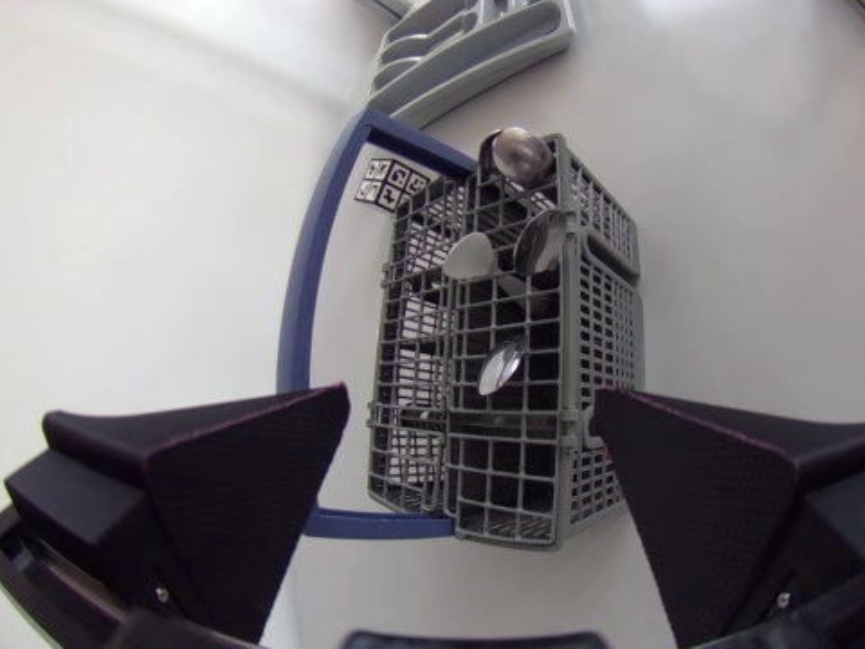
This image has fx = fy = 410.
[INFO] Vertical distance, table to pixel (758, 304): 0.0 cm
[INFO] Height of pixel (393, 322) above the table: 12.0 cm
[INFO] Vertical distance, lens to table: 28.0 cm
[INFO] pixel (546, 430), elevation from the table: 11.8 cm
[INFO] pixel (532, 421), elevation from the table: 11.9 cm
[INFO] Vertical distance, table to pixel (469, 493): 12.1 cm
